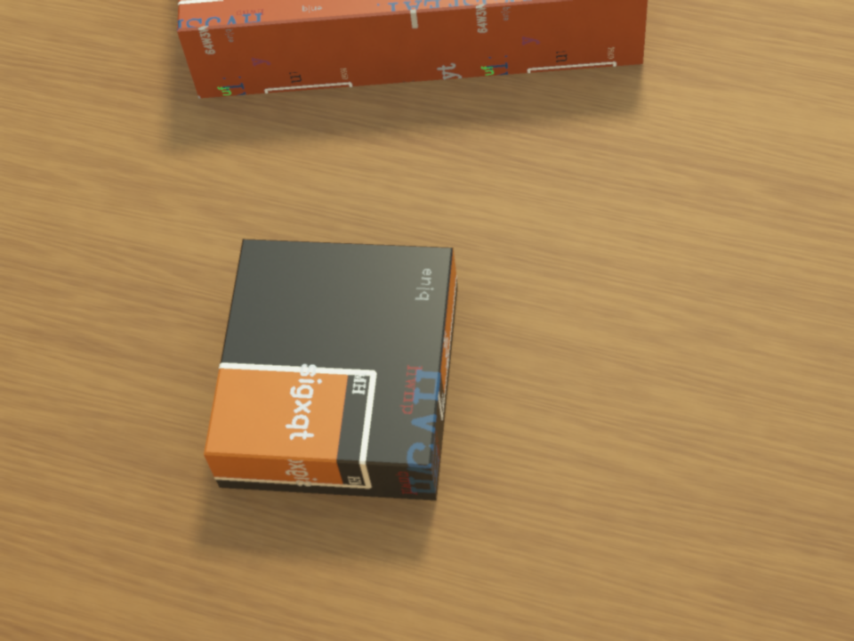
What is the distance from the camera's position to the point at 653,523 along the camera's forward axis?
0.499m

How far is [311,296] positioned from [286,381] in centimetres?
3.2

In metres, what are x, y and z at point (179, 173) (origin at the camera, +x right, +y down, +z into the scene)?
(-0.092, -0.055, 0.580)

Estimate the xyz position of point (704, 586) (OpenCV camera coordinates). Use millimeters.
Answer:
(86, 83, 487)

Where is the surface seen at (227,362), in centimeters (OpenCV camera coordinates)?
(-6.5, 1.4, 50.7)

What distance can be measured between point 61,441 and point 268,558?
8.5 centimetres

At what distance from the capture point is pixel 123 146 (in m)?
0.588

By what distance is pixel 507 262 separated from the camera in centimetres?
55.1

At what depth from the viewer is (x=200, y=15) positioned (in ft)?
1.849

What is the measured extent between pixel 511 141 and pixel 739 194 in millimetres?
85

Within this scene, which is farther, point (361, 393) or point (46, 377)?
point (46, 377)

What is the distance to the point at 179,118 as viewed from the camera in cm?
59.3

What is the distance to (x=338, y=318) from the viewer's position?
0.512m

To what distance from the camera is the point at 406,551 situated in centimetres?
50.0

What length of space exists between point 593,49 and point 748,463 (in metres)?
0.169

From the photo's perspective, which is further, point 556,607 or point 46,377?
point 46,377

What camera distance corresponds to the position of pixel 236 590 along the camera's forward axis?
0.498m

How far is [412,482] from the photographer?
49.5 centimetres

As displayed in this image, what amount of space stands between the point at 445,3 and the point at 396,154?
58mm

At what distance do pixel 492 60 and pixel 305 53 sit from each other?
0.070 metres
